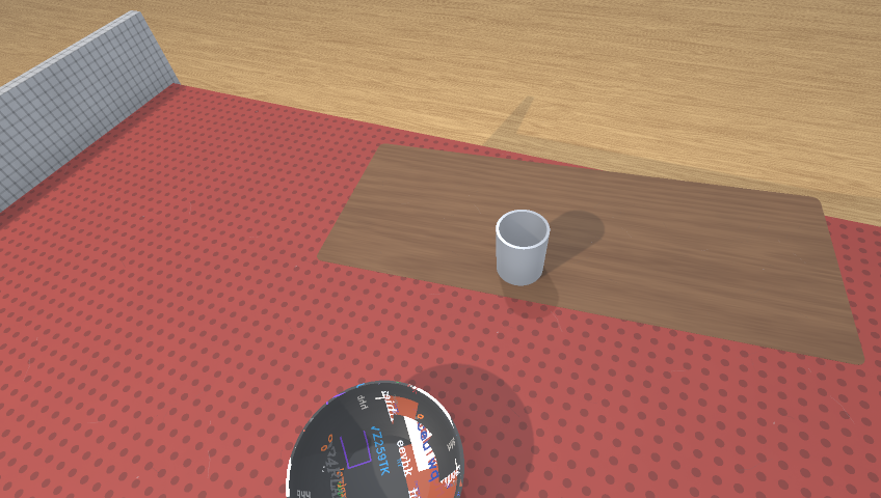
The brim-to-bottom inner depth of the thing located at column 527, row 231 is 5.8 cm.
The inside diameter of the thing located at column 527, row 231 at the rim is 4.5 cm.
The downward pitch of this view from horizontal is 50 degrees.
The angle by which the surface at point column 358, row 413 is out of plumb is 34 degrees.
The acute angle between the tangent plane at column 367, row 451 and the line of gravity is 90 degrees.
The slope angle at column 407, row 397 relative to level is 69 degrees.
